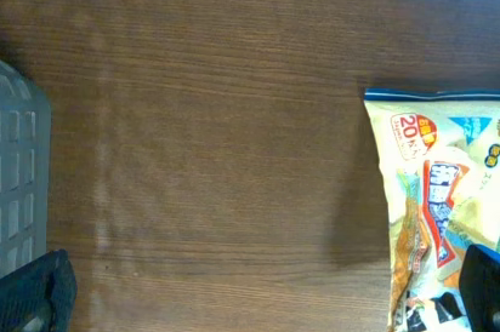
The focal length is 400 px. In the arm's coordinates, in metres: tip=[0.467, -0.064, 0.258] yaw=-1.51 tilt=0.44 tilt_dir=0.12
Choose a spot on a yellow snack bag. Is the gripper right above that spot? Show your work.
Yellow snack bag: pixel (448, 133)
Going straight down, the gripper lands at: (278, 161)
Error right in the image: about 0.139 m
Error up in the image: about 0.030 m
Image right, in the arm's axes = (cos(yaw), sin(yaw)) = (cos(-1.51), sin(-1.51)) = (0.061, -0.998)
Image up, in the arm's axes = (-sin(yaw), cos(yaw)) = (0.998, 0.061)
Move = error right * image right + error up * image up = 0.139 * (0.061, -0.998) + 0.030 * (0.998, 0.061) = (0.038, -0.137) m
Target = tip + move = (0.467, -0.064) + (0.038, -0.137) = (0.505, -0.201) m
Distance to move = sqrt(0.038^2 + (-0.137)^2) = 0.142 m
Lined up (within 0.02 m)? 0.142 >= 0.02, so no
